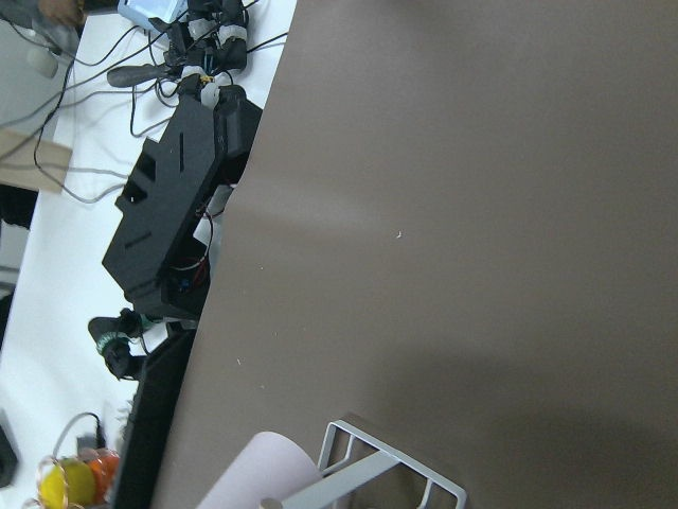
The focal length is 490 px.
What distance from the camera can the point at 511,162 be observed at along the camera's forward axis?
39.9 centimetres

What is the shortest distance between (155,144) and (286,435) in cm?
39.6

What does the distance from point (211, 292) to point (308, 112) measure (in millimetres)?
233

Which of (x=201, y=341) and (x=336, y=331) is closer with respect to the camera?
(x=336, y=331)

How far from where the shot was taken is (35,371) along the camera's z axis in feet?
3.24

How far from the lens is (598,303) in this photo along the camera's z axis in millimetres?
355

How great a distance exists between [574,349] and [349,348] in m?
0.20

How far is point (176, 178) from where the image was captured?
593 millimetres

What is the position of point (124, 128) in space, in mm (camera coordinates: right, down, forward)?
(-389, -232, 890)

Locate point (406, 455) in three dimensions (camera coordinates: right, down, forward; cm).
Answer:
(5.7, 16.9, 42.1)

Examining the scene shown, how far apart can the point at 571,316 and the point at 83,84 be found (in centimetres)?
100.2

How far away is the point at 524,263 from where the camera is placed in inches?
15.18

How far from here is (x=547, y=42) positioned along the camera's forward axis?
394 millimetres

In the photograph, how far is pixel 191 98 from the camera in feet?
2.00

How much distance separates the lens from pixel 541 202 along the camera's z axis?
38.3 cm

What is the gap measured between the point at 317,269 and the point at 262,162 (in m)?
0.15

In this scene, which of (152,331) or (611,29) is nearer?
(611,29)

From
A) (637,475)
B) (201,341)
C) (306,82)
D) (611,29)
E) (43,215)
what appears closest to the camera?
(637,475)

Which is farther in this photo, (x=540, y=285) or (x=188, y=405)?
(x=188, y=405)

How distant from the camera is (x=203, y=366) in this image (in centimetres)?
57.2

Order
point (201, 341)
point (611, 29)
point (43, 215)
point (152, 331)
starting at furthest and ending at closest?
1. point (43, 215)
2. point (152, 331)
3. point (201, 341)
4. point (611, 29)

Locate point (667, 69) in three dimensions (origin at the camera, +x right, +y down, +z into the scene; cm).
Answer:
(23.2, -13.3, 34.5)

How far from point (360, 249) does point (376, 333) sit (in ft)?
0.26
